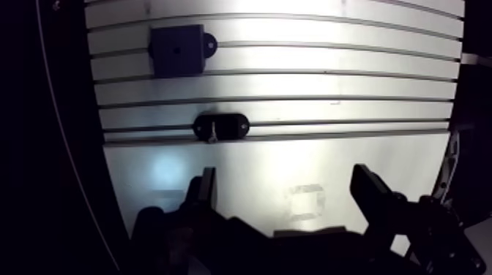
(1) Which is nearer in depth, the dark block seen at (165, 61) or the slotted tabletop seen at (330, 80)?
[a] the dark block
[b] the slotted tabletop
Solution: [a] the dark block
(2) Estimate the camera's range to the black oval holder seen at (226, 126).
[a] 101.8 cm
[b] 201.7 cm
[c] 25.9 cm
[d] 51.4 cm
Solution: [d] 51.4 cm
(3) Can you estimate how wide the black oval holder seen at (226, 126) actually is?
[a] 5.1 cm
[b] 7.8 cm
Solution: [a] 5.1 cm
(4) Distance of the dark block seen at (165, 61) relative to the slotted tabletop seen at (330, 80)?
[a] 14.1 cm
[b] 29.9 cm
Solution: [b] 29.9 cm
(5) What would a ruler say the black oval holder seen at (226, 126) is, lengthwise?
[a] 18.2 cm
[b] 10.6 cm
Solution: [b] 10.6 cm
